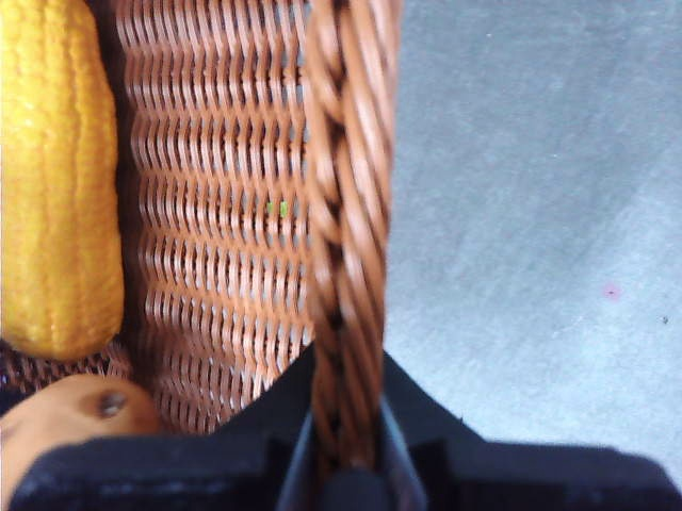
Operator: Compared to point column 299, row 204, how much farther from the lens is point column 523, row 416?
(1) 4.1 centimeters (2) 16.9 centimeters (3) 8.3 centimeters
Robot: 2
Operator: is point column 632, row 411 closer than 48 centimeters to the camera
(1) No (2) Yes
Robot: 2
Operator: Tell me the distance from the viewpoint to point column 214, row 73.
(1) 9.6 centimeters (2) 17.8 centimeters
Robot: 2
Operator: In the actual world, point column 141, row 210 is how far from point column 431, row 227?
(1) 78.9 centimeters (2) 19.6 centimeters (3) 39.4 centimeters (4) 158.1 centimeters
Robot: 2
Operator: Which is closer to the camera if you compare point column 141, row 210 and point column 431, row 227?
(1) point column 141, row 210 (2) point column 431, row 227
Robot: 1
